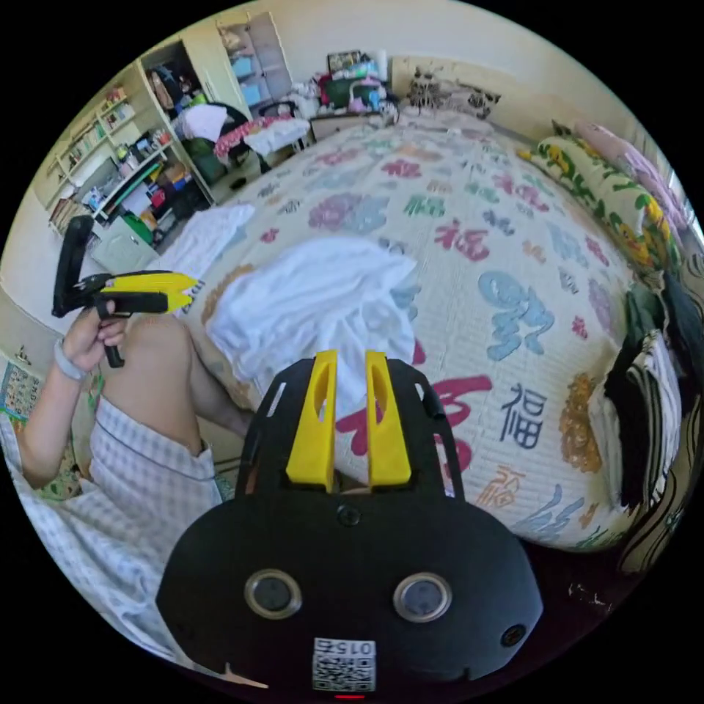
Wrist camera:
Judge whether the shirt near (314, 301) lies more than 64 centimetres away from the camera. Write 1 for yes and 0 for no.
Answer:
0
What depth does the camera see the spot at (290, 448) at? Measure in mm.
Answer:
67 millimetres
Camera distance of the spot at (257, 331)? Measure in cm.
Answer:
33.8 centimetres
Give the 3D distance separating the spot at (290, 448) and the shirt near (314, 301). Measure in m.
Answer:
0.301 metres
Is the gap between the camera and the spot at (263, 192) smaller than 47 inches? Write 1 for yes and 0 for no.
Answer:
1
